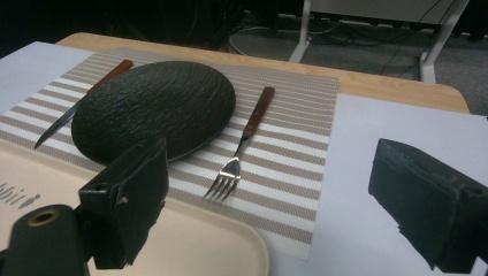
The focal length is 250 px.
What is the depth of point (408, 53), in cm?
161.2
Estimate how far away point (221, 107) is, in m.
0.33
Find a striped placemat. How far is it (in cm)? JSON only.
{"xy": [273, 201], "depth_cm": 25.0}
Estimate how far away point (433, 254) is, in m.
0.07
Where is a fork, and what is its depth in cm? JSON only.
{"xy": [225, 185], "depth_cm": 26.4}
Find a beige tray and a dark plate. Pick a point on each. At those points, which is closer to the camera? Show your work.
Beige tray: pixel (200, 244), depth ≈ 22.2 cm
Dark plate: pixel (168, 100), depth ≈ 35.4 cm
Compare the depths: 22.2 < 35.4
Closer: beige tray
